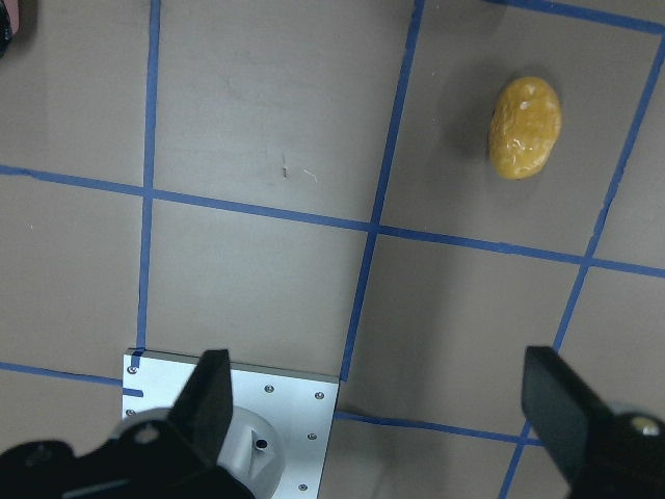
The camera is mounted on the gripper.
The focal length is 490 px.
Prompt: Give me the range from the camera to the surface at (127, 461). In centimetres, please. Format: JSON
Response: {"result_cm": 9.2}

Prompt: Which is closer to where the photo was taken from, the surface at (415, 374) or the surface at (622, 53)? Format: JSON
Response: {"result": "surface at (622, 53)"}

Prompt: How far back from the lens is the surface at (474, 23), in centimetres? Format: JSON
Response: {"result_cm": 45.2}

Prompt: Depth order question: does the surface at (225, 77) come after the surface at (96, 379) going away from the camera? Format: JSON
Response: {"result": false}

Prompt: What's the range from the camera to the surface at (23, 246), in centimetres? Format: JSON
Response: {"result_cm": 51.6}

